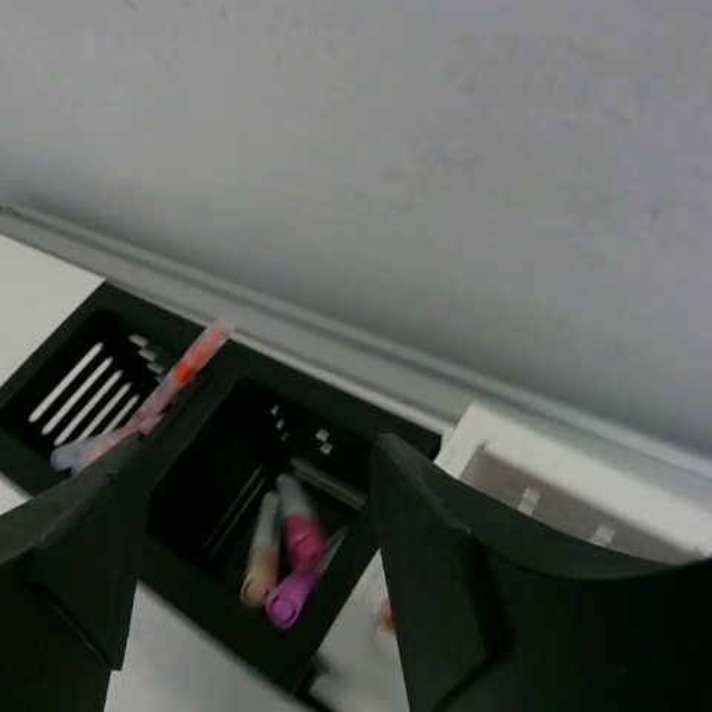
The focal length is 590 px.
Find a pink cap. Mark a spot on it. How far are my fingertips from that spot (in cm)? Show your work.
Where the fingertips would meet: at (260, 448), depth ≈ 14.9 cm
Pink cap: at (285, 601), depth ≈ 19.3 cm
Forward = object depth - fingertip depth = 19.3 - 14.9 = 4.4 cm
Right of the fingertips ≈ 0.7 cm
Down from the fingertips ≈ 5.7 cm
Total distance = √(forward² + right² + down²) = √(4.4² + 0.7² + 5.7²) = 7.2 cm
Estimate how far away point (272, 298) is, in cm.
49.1
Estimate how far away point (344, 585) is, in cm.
19.5
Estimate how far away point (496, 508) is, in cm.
9.6
